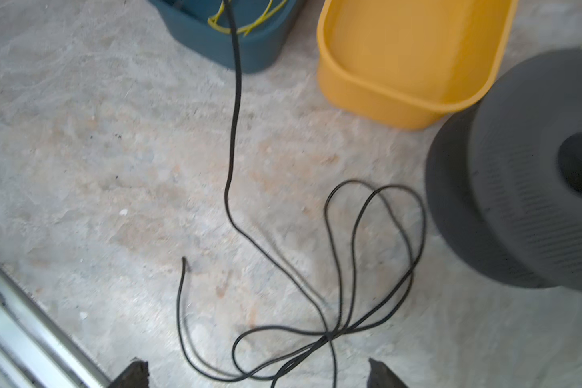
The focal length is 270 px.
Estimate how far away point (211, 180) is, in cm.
30.3
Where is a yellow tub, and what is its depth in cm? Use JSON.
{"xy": [415, 24], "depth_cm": 31.3}
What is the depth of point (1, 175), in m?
0.31
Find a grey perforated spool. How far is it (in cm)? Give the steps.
Location: (562, 149)
Edge pixels: (561, 51), (561, 284)
Size in pixels = 284 − 51 = 233 px
Real size ≈ 18.8 cm
Depth = focal length × real size ÷ size in pixels = 270 × 18.8 ÷ 233 = 21.8 cm
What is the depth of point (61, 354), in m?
0.28
